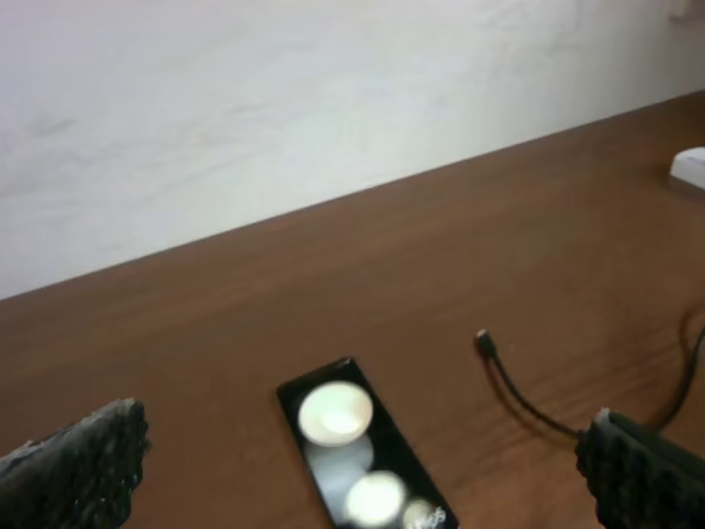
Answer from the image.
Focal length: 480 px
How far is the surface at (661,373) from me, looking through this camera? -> 360 mm
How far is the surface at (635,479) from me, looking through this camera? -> 80 mm
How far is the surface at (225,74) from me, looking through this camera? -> 523 mm
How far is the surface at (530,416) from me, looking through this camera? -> 346 mm
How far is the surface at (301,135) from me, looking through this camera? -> 591 mm
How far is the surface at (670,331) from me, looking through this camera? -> 392 mm
